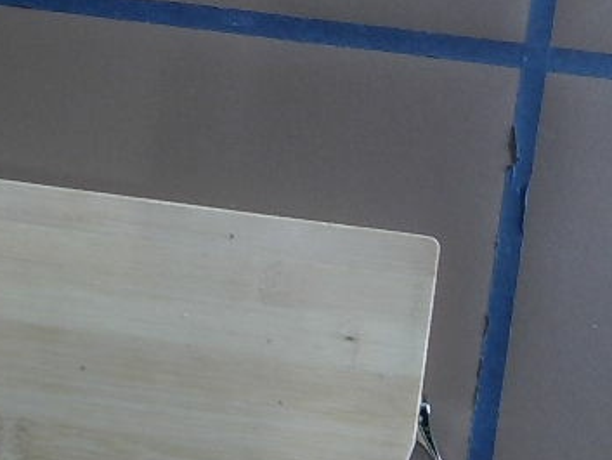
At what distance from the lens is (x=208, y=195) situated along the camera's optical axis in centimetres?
33.4

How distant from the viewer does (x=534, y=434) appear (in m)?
0.33

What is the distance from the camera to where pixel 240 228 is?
0.32 m

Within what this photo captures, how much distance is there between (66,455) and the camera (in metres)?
0.32

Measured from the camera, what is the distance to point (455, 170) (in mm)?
334

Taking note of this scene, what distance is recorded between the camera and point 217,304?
0.32 m

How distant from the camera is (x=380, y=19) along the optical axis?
338 mm

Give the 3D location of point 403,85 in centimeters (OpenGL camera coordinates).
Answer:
(4.0, 6.0, -33.6)

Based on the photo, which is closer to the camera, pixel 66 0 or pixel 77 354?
pixel 77 354

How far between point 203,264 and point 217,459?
0.254ft

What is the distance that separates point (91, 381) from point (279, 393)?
0.08 meters

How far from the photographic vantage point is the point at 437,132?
1.100 feet

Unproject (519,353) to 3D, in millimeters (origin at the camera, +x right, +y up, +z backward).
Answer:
(87, -51, -331)

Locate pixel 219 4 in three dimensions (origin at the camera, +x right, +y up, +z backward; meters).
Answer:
(-0.037, 0.095, -0.338)

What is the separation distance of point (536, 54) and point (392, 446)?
0.17 metres

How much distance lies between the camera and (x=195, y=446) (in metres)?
0.32

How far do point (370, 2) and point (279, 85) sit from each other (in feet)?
0.17

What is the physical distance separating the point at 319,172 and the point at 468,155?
0.06 metres

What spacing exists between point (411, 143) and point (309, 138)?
4.3cm

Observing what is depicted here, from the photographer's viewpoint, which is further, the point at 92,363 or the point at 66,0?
the point at 66,0
